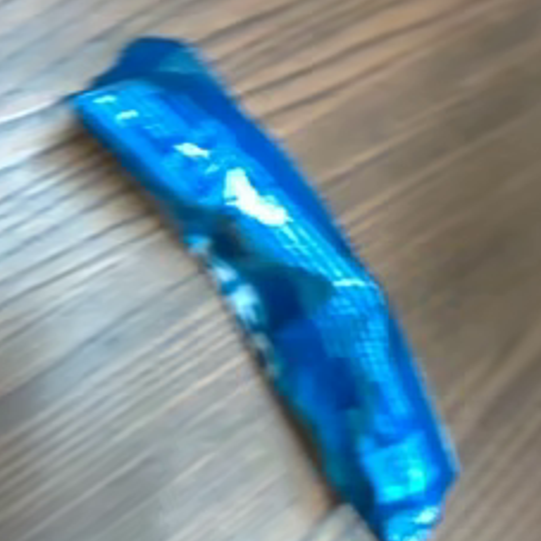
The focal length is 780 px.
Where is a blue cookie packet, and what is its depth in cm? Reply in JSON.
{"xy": [251, 220], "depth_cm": 22.9}
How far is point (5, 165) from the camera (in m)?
0.236
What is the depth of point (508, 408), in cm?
31.6
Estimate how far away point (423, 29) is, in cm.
29.2
